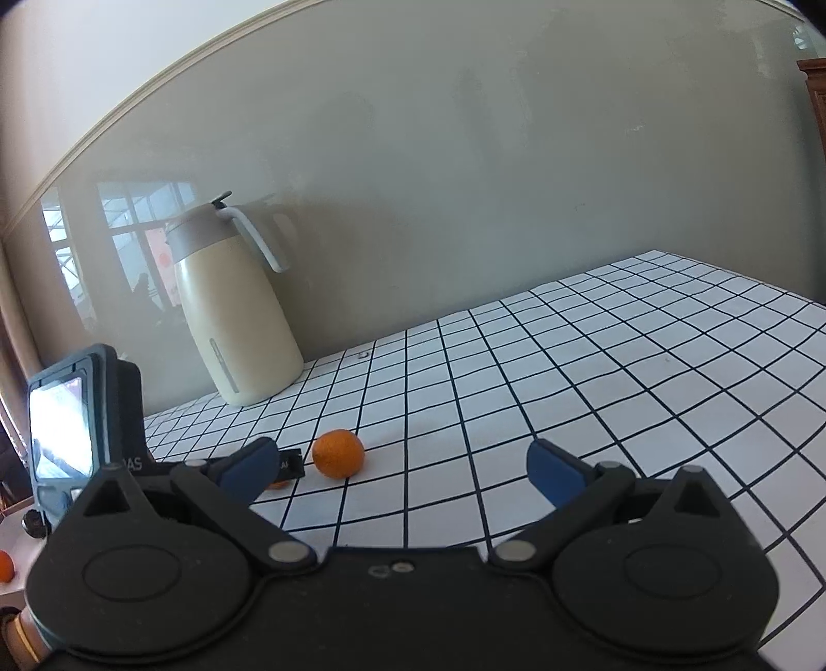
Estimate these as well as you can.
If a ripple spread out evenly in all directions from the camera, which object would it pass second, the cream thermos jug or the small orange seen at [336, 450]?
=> the cream thermos jug
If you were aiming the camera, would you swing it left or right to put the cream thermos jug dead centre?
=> left
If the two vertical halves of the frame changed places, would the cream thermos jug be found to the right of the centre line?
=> yes
